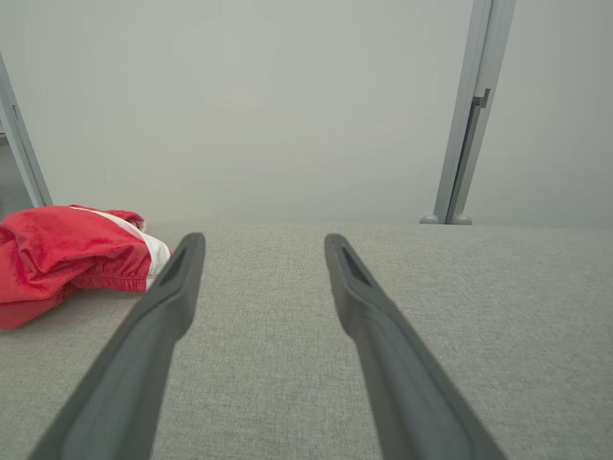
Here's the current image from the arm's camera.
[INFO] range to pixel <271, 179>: 701 millimetres
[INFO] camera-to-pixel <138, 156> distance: 690 millimetres
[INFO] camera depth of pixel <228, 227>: 411 millimetres
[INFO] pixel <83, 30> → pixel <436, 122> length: 728 millimetres
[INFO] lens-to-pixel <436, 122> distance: 627 millimetres
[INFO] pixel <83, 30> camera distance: 562 millimetres
